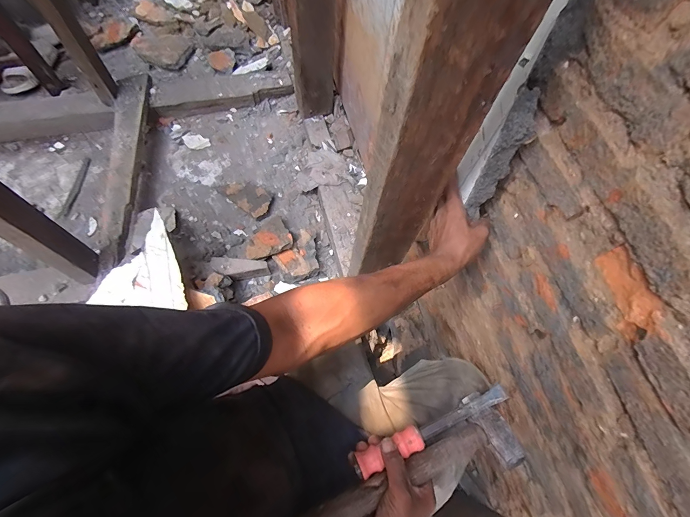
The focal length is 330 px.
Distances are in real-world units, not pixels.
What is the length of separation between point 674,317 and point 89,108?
5.104 ft

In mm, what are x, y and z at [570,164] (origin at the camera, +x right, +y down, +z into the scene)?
(251, -104, 371)

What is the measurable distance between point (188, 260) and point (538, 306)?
2.937 feet

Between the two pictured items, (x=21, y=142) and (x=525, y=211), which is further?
(x=21, y=142)

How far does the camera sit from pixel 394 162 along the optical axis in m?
0.38

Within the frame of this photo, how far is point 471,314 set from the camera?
0.66m

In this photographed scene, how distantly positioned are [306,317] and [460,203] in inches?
11.16

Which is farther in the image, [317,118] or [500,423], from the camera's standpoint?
[317,118]

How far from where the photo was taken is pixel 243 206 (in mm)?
1026

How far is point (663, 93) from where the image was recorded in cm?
27.0

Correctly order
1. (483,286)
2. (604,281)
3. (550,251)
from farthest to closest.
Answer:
(483,286) > (550,251) > (604,281)

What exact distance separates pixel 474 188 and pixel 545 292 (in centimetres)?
17.1

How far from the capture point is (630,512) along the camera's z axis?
39.0cm

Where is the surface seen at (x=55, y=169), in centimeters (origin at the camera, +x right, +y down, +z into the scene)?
(-96.6, -29.9, 111.5)

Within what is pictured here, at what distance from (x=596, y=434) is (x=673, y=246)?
0.27 meters

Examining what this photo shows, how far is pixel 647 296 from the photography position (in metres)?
0.33

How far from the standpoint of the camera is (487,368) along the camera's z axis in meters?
0.63

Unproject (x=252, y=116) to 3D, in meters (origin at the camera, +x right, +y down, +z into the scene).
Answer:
(-0.342, -0.526, 1.238)

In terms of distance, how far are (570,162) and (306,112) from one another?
0.97 metres

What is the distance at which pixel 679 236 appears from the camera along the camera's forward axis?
0.28 metres

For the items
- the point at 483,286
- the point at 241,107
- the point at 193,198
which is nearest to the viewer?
the point at 483,286

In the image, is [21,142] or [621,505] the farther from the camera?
[21,142]

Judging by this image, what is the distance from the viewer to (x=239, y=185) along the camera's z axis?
3.528ft
